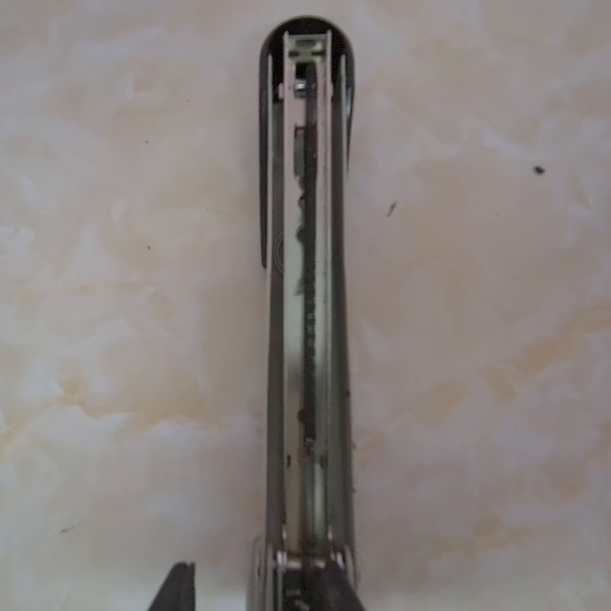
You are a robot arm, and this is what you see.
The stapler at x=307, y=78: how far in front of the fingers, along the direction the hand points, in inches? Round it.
around 3 inches
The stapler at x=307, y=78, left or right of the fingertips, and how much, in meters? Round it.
0.02 meters to the right
